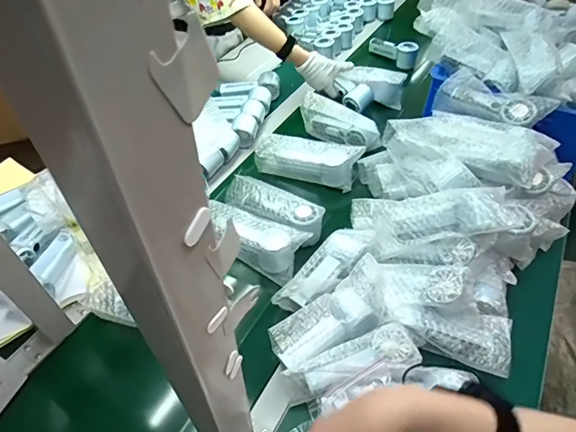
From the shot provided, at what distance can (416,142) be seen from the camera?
0.740m

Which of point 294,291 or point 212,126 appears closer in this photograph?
point 294,291

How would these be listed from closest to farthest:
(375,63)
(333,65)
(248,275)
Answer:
(248,275)
(333,65)
(375,63)

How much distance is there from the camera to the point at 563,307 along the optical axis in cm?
98.5

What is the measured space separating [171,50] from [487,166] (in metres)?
0.655

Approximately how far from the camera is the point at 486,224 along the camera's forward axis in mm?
591

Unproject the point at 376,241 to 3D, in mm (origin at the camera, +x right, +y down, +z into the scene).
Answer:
(149, 43, 682)

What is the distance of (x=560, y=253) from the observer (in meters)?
0.728

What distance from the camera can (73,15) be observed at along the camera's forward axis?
91mm

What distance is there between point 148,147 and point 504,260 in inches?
27.07

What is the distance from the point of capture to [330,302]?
60.3 centimetres

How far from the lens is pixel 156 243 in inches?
6.00

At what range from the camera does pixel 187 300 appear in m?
0.192

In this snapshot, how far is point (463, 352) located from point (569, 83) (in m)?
0.550

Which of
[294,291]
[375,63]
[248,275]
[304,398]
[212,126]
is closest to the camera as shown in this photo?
[304,398]

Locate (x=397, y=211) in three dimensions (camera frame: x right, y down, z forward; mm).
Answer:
(179, -7, 663)

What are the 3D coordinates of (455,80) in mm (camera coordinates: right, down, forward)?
(338, -274, 820)

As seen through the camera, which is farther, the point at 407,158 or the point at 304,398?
the point at 407,158

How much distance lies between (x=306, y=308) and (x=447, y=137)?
1.266 ft

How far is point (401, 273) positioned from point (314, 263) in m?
0.135

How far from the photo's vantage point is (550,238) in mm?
707

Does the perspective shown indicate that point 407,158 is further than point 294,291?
Yes

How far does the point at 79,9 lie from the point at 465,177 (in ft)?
2.167
